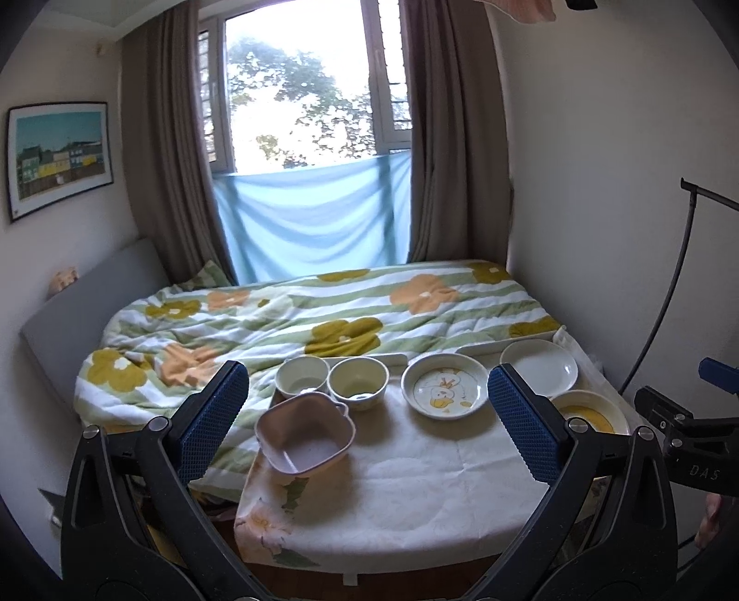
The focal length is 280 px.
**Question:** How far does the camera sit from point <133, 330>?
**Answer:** ~101.9 centimetres

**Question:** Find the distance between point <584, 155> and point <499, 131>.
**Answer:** ~62.5 centimetres

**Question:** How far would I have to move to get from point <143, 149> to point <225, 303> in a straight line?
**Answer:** ~125.1 centimetres

